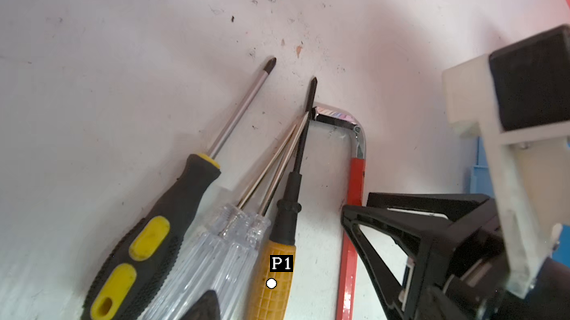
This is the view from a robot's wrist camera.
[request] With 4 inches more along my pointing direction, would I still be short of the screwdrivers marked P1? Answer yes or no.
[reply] No.
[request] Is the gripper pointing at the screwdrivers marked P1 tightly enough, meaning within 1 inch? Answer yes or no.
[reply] No.
